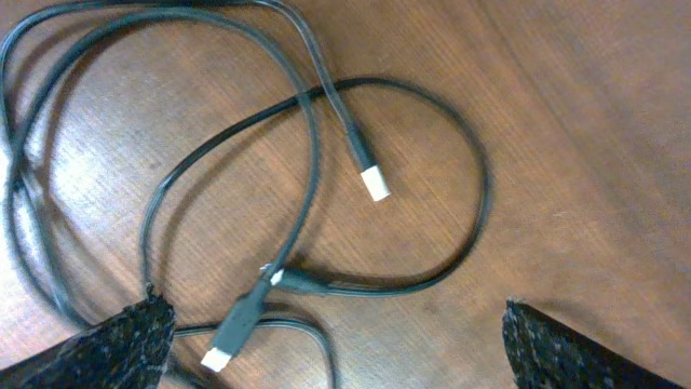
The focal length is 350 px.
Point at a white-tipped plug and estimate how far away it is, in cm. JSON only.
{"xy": [373, 176], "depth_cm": 14.8}
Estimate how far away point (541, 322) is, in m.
0.08
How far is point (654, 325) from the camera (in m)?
0.17
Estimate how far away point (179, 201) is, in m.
0.14
